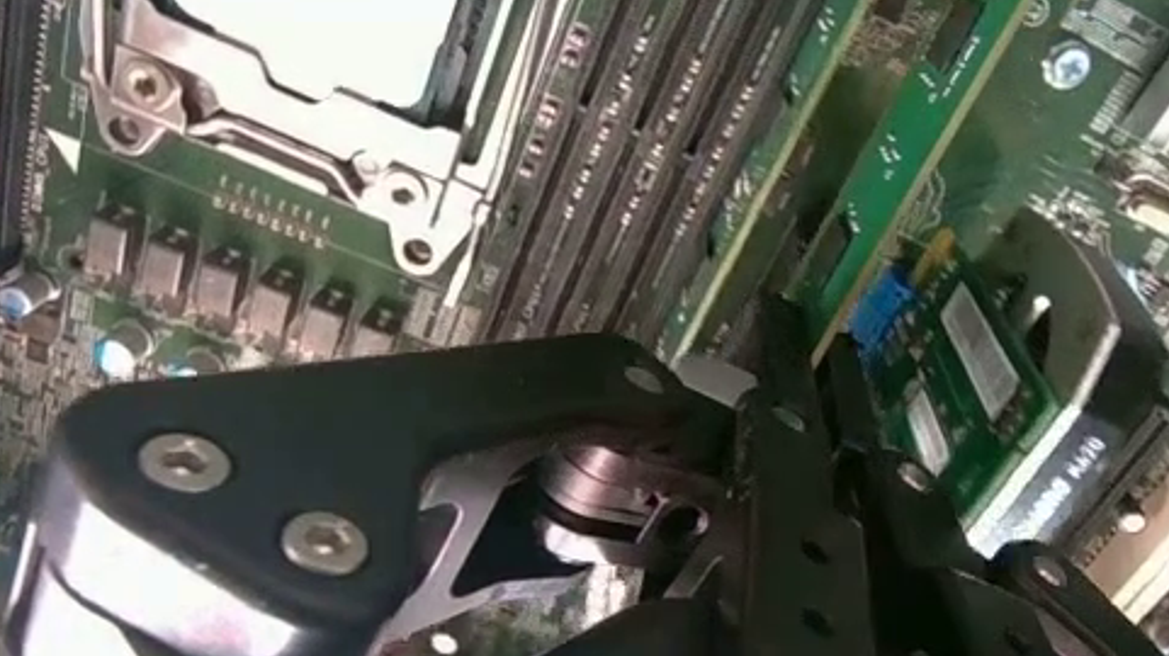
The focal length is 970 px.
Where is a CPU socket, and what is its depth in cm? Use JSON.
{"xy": [319, 3], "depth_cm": 15.8}
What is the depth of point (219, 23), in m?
0.160
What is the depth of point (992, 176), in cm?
18.0
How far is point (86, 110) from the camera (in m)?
0.174
